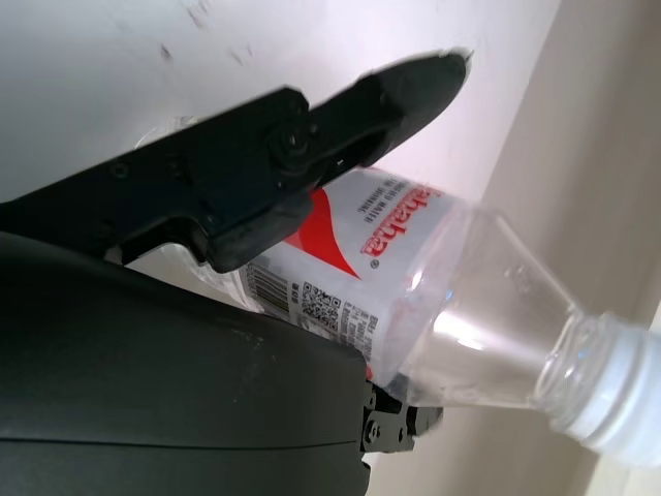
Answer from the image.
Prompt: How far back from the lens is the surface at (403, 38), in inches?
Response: approximately 11.1 in

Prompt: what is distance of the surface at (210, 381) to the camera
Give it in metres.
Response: approximately 0.063 m

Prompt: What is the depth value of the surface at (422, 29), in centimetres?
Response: approximately 29.9 cm

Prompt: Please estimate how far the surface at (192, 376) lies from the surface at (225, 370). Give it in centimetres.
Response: approximately 0.6 cm

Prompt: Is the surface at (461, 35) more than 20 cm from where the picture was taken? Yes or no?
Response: yes

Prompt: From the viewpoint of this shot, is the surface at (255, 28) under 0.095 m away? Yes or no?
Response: no

